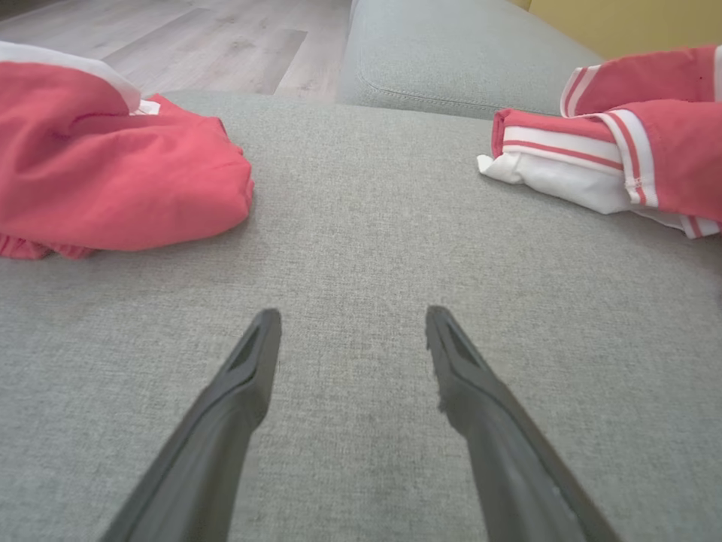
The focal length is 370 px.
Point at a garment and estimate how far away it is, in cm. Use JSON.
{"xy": [71, 168], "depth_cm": 15.3}
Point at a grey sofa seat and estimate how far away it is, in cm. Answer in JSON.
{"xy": [453, 57], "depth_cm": 56.8}
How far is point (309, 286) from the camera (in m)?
0.180
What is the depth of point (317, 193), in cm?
23.2
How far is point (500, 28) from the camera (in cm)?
74.7
